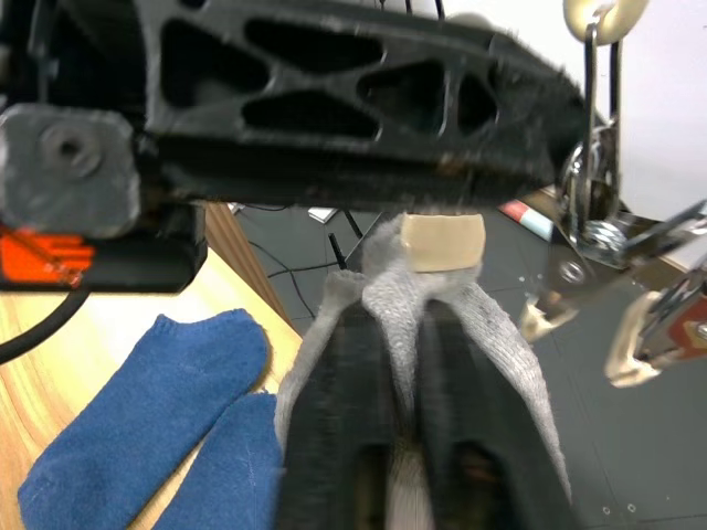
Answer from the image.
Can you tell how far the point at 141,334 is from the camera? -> approx. 329 mm
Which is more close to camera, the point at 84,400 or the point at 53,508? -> the point at 53,508
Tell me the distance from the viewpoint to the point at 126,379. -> approx. 304 mm
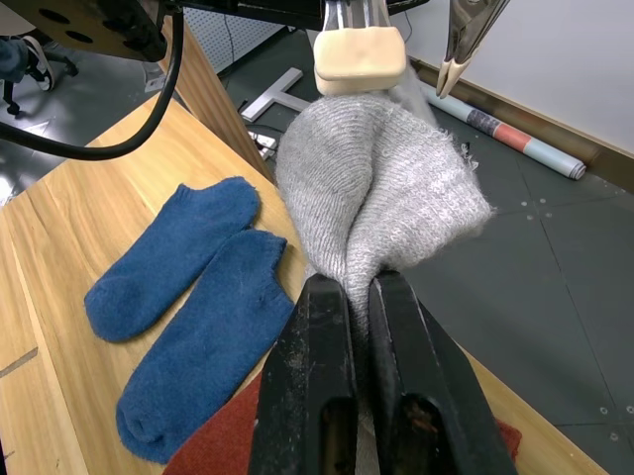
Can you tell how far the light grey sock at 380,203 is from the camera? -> approx. 95 mm
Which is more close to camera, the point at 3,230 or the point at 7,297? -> the point at 7,297
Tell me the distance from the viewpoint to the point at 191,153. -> approx. 419 mm
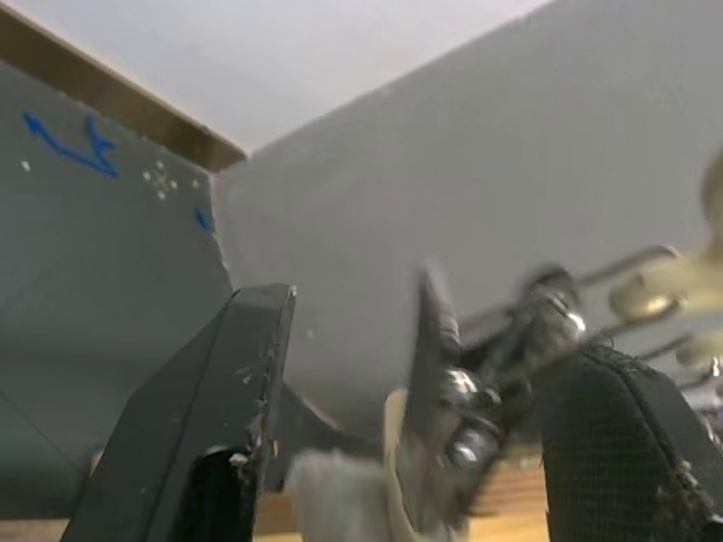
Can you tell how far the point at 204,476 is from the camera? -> approx. 62 mm
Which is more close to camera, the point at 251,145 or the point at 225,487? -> the point at 225,487
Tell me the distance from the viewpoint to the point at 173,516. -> approx. 56 mm
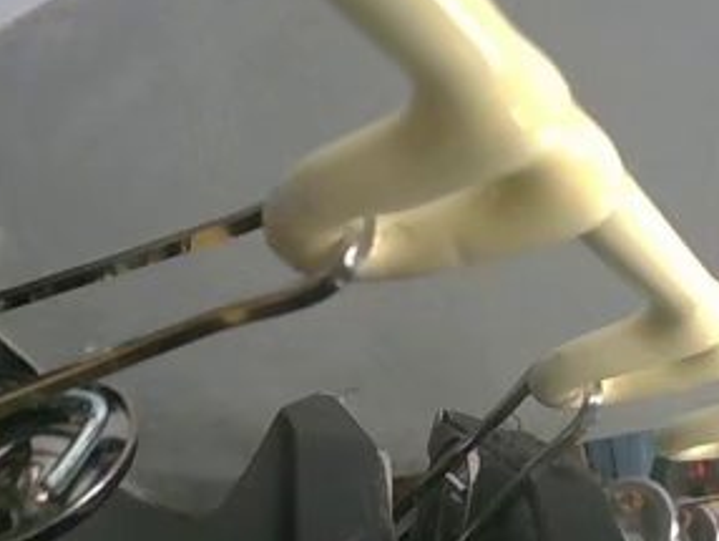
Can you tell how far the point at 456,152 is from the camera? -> approx. 80 mm
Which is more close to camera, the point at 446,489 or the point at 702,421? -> the point at 446,489
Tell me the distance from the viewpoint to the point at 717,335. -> approx. 103 mm
